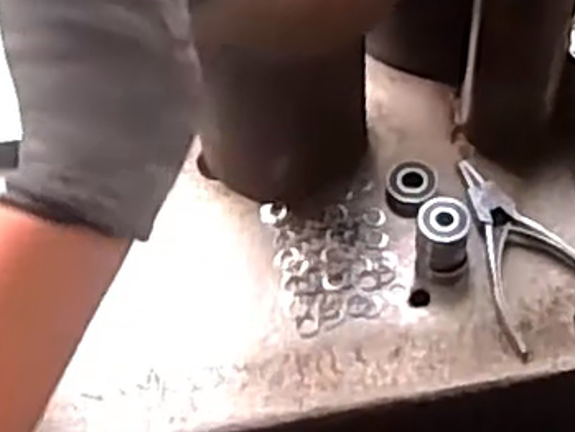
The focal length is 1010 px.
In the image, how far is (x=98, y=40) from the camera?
35.8 centimetres

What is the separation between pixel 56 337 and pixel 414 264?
0.299m

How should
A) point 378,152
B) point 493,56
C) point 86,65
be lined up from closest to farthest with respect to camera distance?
point 86,65 → point 493,56 → point 378,152

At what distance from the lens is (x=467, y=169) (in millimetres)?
654

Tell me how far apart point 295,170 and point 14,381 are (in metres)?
0.303

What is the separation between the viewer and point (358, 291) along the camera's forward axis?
0.627 m

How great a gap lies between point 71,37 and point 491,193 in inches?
13.91

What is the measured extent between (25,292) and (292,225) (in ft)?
0.974

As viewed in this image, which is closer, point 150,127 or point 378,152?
point 150,127

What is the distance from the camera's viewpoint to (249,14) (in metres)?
0.498

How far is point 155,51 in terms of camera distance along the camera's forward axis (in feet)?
1.185

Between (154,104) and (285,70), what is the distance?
0.686 feet

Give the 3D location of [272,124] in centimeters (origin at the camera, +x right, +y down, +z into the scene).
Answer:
(-0.9, -5.5, 60.7)

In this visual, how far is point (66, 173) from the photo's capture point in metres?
0.369

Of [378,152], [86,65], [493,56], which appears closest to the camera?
[86,65]

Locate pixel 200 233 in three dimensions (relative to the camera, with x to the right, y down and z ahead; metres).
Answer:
(-0.068, 0.013, 0.811)

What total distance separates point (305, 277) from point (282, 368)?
6.1cm

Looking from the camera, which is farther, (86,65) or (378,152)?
(378,152)

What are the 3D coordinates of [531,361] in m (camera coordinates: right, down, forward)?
(0.143, 0.085, 0.593)

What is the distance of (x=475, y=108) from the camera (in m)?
0.657

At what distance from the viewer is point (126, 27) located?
358 mm

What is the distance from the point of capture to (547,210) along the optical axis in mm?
660
